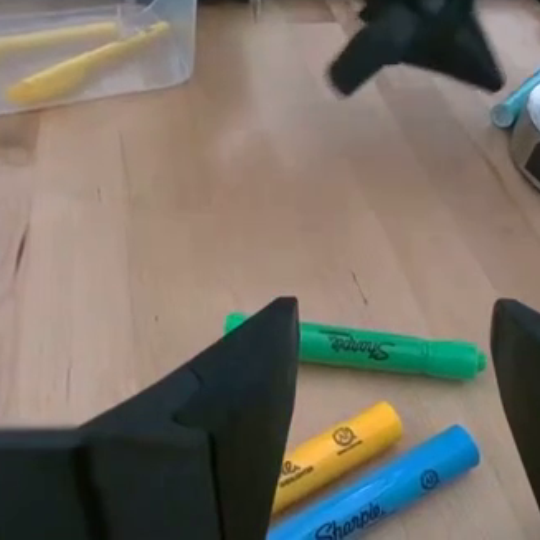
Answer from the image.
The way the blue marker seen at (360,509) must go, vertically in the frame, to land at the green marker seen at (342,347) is up.
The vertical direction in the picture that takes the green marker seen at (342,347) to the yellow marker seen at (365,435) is down.
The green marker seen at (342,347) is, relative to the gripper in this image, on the left.
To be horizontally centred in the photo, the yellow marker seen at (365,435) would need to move left.
